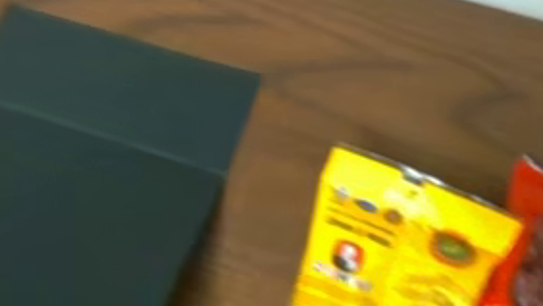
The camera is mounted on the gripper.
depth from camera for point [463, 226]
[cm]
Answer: approximately 36.8 cm
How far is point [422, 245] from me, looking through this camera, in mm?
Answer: approximately 364 mm
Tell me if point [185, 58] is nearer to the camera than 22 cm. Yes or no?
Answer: no
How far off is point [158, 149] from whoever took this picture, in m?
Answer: approximately 0.418 m
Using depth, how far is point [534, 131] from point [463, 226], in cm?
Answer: approximately 10.6 cm
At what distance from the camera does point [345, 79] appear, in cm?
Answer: approximately 44.1 cm
